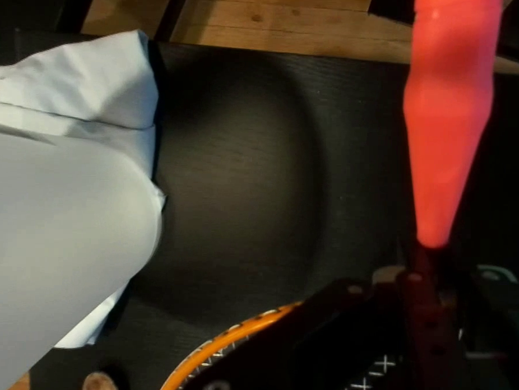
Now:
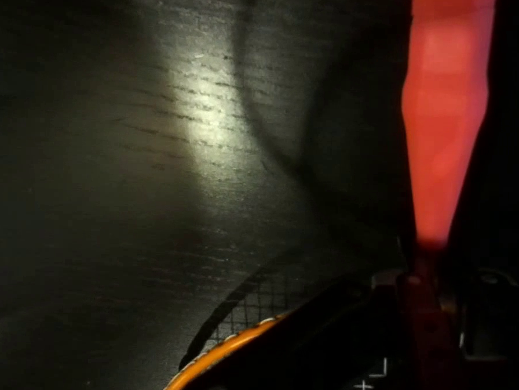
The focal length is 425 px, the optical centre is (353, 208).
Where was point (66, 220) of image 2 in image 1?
[265, 188]
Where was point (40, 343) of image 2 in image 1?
[242, 253]
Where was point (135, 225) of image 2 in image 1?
[297, 190]
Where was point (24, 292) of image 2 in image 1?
[239, 225]
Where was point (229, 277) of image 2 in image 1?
[339, 215]
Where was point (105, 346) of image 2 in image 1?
[274, 254]
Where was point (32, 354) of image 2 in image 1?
[237, 259]
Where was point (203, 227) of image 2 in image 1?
[328, 191]
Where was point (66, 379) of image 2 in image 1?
[252, 273]
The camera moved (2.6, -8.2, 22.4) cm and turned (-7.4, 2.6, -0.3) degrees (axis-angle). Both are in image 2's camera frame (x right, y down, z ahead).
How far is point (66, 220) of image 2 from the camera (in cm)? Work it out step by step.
Match in image 1: (265, 188)
Lens distortion: small
With the camera's turn undone = (265, 188) rotated by (7.4, -2.6, 0.3) degrees = (243, 131)
Disparity in x = 243 − 66 = 177 px
Pixels from centre = 243 − 353 = -110 px
Depth = (focal length × move right − pixels from centre × move ahead) ÷ disparity = (425 × 2.6 − (-110) × 22.4) ÷ 177 = (1105 − (-2464)) ÷ 177 = 3569 ÷ 177 = 20.2 cm
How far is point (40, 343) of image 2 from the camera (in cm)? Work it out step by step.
Match in image 1: (242, 253)
Lens distortion: small
With the camera's turn undone = (242, 253) rotated by (7.4, -2.6, 0.3) degrees = (222, 198)
Disparity in x = 222 − 40 = 182 px
Pixels from centre = 222 − 353 = -131 px
Depth = (focal length × move right − pixels from centre × move ahead) ÷ disparity = (425 × 2.6 − (-131) × 22.4) ÷ 182 = (1105 − (-2934.4)) ÷ 182 = 4039.4 ÷ 182 = 22.2 cm
